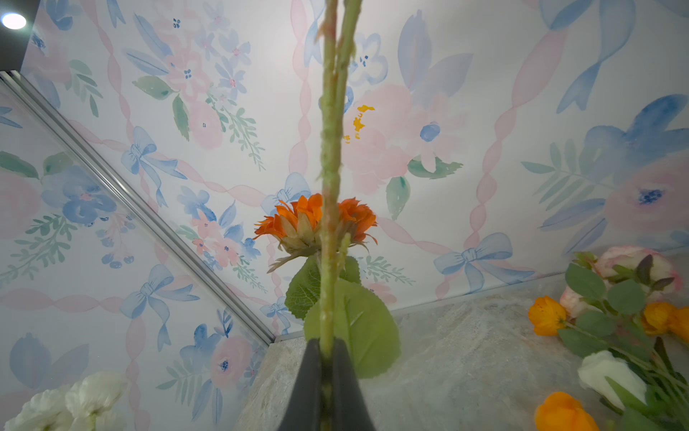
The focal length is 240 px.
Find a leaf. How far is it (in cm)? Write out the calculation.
Pixel: (398, 190)
Opposite edges: (397, 176), (399, 214)
Size in pixels = sqrt((399 - 397)**2 + (214 - 176)**2) = 38 px
Real size ~ 7.4 cm
Distance = focal length * real size / size in pixels = 240 * 7.4 / 38 = 46.7 cm
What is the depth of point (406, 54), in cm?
36.3
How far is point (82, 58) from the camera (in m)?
0.519
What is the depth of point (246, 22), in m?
0.404
